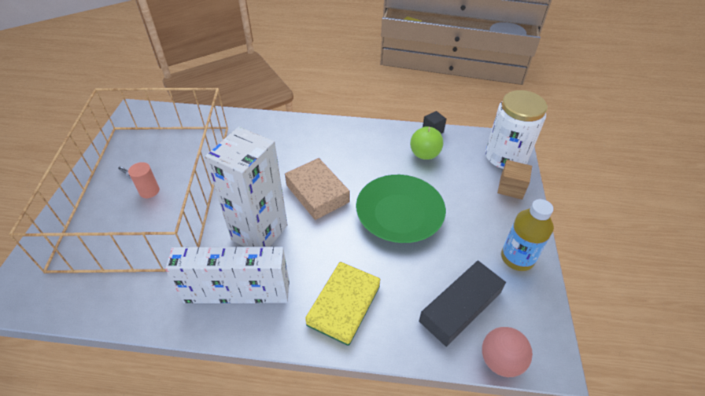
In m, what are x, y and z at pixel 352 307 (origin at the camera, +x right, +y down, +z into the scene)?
(-0.001, 0.165, 0.691)

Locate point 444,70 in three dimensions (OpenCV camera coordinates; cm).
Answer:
(55.6, -77.0, 276.9)

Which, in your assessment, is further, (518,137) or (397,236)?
(518,137)

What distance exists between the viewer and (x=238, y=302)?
28.25 inches

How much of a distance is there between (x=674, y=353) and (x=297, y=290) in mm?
1596

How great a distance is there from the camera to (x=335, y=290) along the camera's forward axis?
2.329 feet

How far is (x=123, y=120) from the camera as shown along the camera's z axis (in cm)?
101.3

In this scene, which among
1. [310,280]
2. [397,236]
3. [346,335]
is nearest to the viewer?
[346,335]

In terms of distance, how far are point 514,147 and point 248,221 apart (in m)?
0.510

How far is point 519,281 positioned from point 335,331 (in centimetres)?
31.5

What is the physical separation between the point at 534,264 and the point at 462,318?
18.3 centimetres

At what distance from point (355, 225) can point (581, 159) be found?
1.890 m

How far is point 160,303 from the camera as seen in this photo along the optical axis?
0.719 m

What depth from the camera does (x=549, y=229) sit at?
0.697 m

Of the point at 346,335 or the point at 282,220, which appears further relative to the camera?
the point at 282,220

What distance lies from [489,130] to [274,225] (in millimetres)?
524

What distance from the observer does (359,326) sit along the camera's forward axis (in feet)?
2.287

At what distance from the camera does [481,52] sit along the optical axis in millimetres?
2630

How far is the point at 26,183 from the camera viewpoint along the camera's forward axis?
2169 millimetres

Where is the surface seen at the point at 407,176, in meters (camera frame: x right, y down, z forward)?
(0.106, -0.041, 0.876)

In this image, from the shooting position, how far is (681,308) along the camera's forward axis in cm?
176.9

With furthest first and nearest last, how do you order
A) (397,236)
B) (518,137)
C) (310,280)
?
1. (518,137)
2. (397,236)
3. (310,280)
